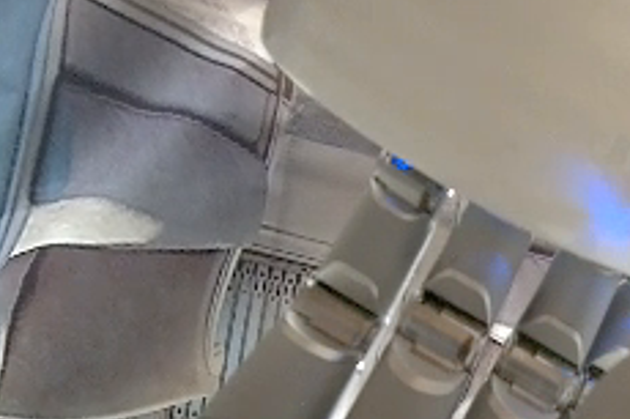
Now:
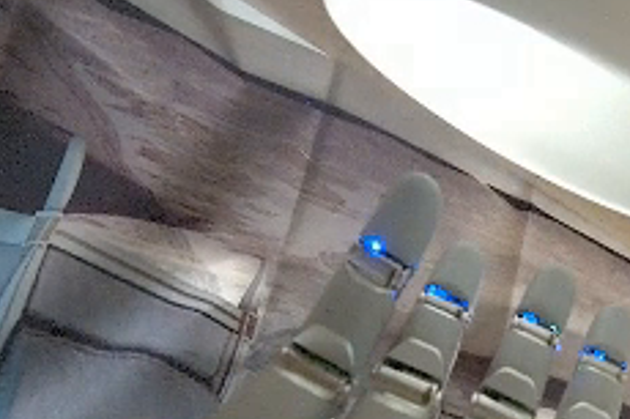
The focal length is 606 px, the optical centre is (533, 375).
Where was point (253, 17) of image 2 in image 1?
out of view
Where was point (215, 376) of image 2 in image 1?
[258, 142]
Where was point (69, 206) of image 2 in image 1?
out of view
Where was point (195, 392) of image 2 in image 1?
[242, 157]
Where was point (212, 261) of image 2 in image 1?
[238, 8]
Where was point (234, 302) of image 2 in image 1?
[267, 58]
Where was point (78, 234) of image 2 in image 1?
out of view
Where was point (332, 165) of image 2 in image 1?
out of view
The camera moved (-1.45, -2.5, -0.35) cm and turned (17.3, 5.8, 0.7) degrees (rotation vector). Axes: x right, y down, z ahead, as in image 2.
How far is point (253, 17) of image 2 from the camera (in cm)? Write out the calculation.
Same point in image 1: out of view, so can't triangulate
Depth ~ 51.3 cm
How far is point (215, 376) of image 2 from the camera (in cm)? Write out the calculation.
Same point in image 1: (258, 142)
Lens distortion: small, but non-square pixels can throw off triangulation
Depth ~ 57.0 cm
